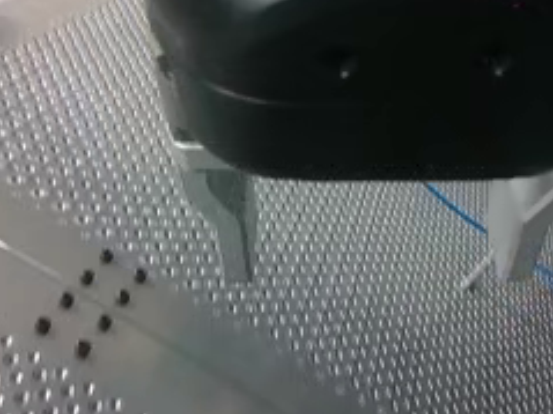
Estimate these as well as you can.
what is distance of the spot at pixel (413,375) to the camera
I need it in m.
Approximately 0.629 metres
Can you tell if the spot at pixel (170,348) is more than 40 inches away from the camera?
No
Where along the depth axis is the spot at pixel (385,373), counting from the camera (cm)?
Approximately 61.3 centimetres
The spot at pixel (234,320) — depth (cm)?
Approximately 57.3 centimetres
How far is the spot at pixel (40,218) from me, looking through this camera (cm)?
Approximately 55.7 centimetres
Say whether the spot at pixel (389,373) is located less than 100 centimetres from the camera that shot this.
Yes
